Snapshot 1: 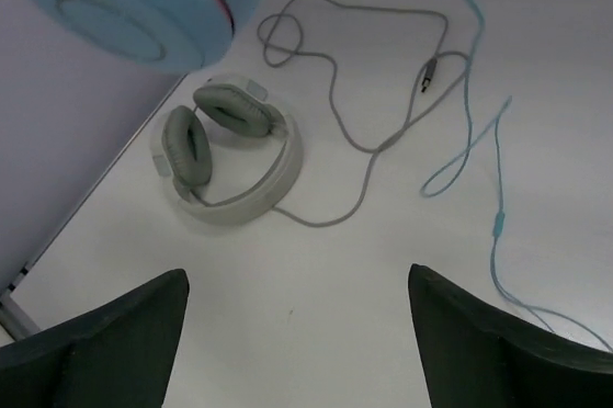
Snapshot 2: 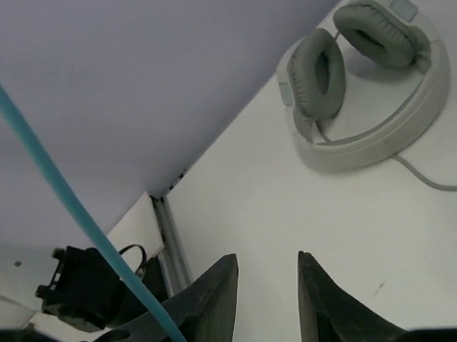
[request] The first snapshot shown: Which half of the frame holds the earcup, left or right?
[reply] left
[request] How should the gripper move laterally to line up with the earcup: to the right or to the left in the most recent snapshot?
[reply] right
